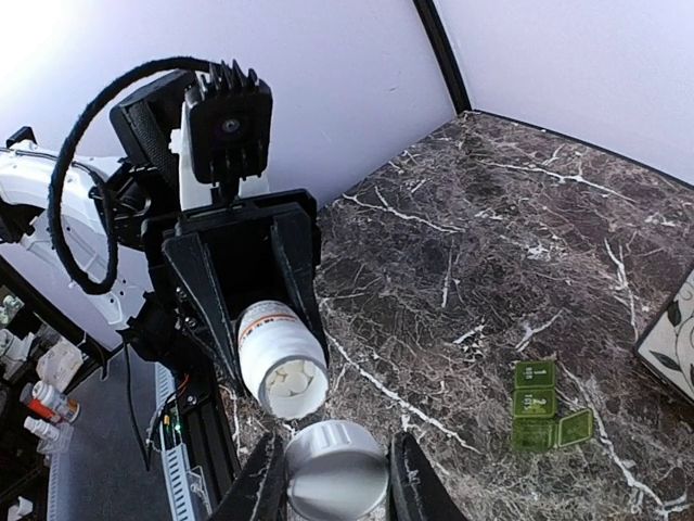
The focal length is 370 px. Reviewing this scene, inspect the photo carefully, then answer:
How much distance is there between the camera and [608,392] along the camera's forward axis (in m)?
0.273

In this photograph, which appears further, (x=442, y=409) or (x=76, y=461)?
(x=76, y=461)

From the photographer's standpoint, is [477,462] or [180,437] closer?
[477,462]

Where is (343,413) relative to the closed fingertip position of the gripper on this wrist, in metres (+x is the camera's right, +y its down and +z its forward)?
(0.007, 0.121, 0.307)

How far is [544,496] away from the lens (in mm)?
243

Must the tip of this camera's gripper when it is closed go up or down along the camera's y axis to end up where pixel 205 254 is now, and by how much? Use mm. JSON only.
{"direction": "up", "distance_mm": 55}

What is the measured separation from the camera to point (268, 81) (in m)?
0.622

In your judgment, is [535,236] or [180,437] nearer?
[535,236]

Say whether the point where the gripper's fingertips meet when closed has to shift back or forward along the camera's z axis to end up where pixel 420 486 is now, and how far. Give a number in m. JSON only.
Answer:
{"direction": "back", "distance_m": 0.027}

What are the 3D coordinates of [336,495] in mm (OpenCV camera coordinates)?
(0, 61, 84)

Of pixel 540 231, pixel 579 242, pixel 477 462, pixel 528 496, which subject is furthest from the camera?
pixel 540 231

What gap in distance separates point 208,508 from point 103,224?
1.146ft

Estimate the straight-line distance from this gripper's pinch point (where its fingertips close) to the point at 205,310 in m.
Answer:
0.088

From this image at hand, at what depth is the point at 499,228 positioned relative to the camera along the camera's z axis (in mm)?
482

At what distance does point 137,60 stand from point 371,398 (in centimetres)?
63.7

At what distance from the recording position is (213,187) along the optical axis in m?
0.192

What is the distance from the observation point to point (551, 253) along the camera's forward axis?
0.413m

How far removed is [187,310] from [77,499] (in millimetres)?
620

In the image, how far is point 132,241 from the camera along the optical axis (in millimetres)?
272

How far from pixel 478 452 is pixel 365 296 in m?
0.264

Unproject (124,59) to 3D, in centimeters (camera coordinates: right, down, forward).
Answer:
(-36.3, -34.5, 49.9)

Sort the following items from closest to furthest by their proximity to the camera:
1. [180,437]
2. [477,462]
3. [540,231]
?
[477,462] → [540,231] → [180,437]

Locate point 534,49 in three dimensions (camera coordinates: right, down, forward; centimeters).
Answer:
(33.9, -36.3, 50.5)

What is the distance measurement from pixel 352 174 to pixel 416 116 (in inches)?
7.91

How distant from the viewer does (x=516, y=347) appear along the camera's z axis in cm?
35.7

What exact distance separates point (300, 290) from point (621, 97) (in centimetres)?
56.8

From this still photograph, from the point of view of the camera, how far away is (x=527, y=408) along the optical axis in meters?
0.287
